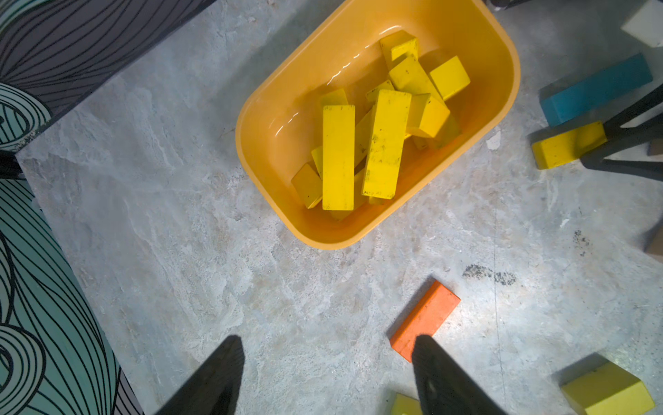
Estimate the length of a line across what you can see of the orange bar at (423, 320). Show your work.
Real size ~ 8.8 cm
Opposite edges: (398, 352), (449, 289)
Apparent size = sqrt((449 - 398)**2 + (352 - 289)**2) = 81 px
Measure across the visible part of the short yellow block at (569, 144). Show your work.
Real size ~ 2.9 cm
Opposite edges: (565, 132), (575, 160)
Apparent size = sqrt((575 - 565)**2 + (160 - 132)**2) = 30 px
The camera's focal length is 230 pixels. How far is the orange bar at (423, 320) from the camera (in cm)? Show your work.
Depth = focal length * real size / apparent size = 230 * 8.8 / 81 = 25.0 cm
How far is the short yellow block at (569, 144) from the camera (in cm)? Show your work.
Depth = focal length * real size / apparent size = 230 * 2.9 / 30 = 22.2 cm
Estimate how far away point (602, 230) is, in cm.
25.1
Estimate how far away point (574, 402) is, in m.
0.241
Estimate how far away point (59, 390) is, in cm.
29.6
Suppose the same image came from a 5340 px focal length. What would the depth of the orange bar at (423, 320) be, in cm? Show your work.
Depth = focal length * real size / apparent size = 5340 * 8.8 / 81 = 580.1 cm
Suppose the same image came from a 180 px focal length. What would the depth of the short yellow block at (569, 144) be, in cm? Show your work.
Depth = focal length * real size / apparent size = 180 * 2.9 / 30 = 17.4 cm
